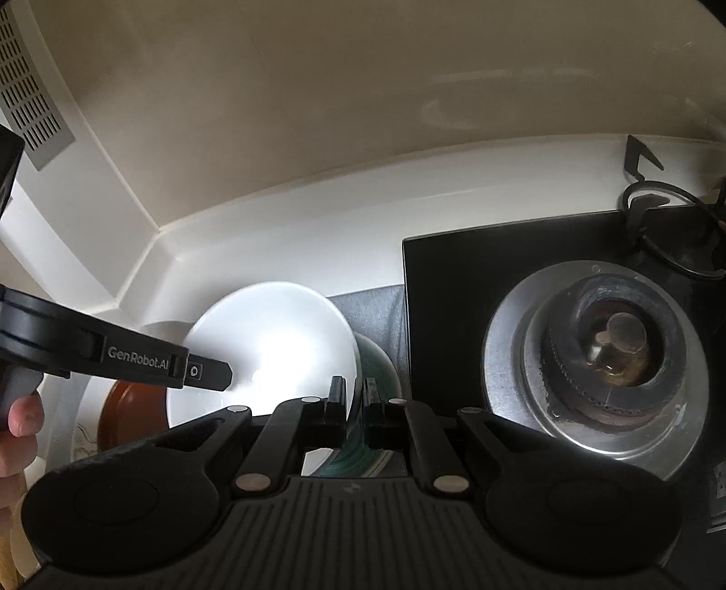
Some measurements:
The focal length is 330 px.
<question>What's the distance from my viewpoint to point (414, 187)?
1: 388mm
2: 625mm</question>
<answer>1</answer>
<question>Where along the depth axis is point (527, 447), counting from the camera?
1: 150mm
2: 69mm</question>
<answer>2</answer>
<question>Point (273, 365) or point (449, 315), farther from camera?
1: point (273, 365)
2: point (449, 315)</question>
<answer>2</answer>
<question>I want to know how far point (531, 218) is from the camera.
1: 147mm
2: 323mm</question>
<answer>2</answer>
